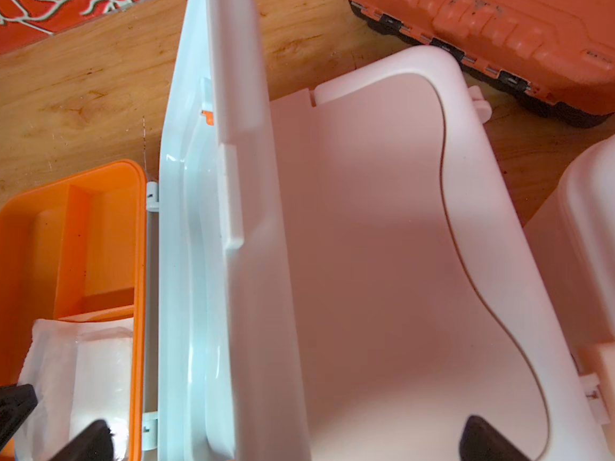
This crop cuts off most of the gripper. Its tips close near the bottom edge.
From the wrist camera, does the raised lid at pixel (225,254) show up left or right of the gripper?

left

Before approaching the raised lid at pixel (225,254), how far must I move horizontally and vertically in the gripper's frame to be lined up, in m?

left 0.020 meters, then up 0.036 meters

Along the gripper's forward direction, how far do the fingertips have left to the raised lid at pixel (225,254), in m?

0.030 meters

